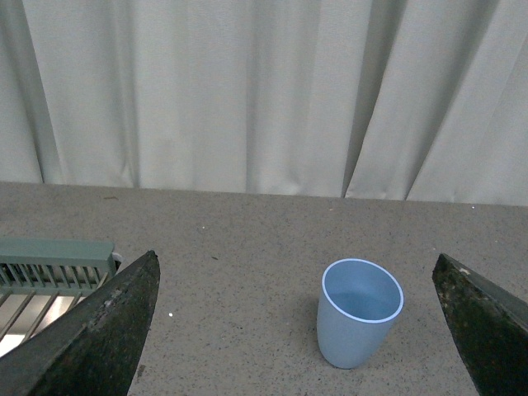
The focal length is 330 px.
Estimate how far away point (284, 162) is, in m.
0.608
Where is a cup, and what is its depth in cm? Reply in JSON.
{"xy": [361, 297], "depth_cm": 36.7}
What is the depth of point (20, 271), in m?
0.479
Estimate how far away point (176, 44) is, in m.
0.499
